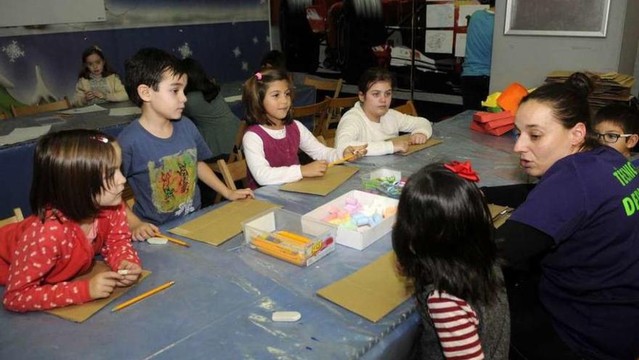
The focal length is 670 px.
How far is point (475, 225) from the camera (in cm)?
121.5
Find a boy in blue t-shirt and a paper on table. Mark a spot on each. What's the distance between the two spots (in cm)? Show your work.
Boy in blue t-shirt: at (163, 145), depth ≈ 188.6 cm
Paper on table: at (222, 222), depth ≈ 163.8 cm
Difference across the image ≈ 28.4 cm
Depth difference = 188.6 - 163.8 = 24.8 cm
Distance = sqrt(difference across the image^2 + depth difference^2) = sqrt(28.4^2 + 24.8^2) = 37.7 cm
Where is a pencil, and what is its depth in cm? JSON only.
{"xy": [142, 296], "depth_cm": 132.8}
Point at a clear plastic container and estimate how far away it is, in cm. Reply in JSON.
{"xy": [290, 236], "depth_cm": 150.3}
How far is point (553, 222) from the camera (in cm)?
132.0
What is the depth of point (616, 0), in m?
2.724
